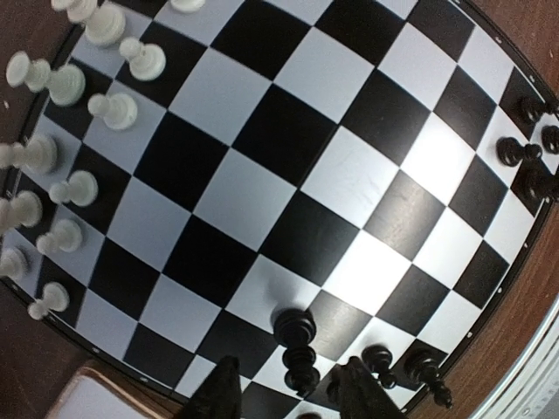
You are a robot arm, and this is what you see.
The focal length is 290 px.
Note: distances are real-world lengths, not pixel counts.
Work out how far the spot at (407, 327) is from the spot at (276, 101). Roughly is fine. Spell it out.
Twelve centimetres.

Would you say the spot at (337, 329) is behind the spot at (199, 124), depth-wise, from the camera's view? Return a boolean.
True

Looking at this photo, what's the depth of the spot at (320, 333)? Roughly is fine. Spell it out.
Thirteen centimetres.

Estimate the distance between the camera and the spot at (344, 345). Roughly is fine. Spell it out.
Thirteen centimetres.

